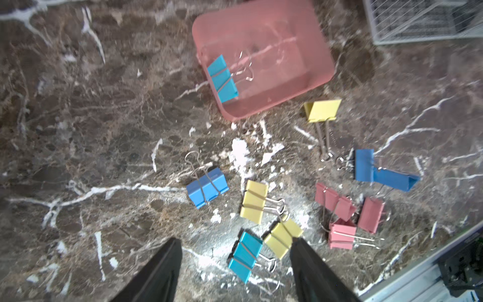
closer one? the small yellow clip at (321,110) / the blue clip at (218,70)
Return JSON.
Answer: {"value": "blue clip"}
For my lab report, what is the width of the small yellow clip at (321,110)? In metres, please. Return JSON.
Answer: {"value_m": 0.03}
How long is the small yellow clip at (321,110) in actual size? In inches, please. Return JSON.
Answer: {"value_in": 2}
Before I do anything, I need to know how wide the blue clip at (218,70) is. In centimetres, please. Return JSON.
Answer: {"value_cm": 3}
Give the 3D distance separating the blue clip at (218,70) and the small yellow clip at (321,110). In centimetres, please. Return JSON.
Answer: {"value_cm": 17}
